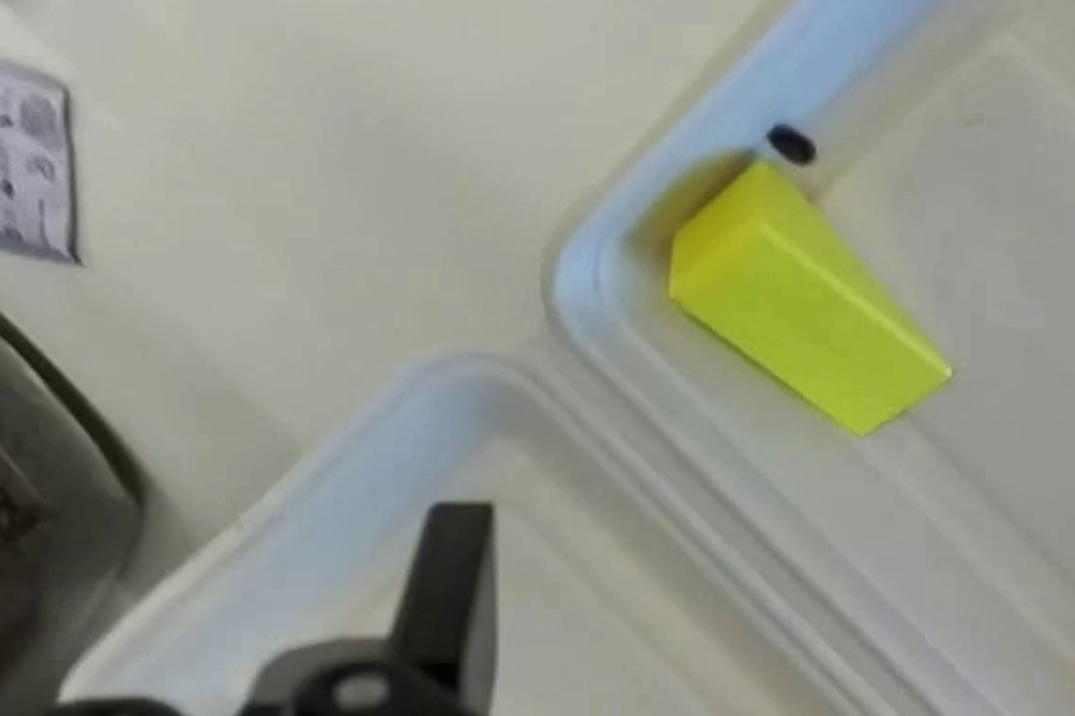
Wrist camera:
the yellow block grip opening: 32 mm
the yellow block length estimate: 64 mm
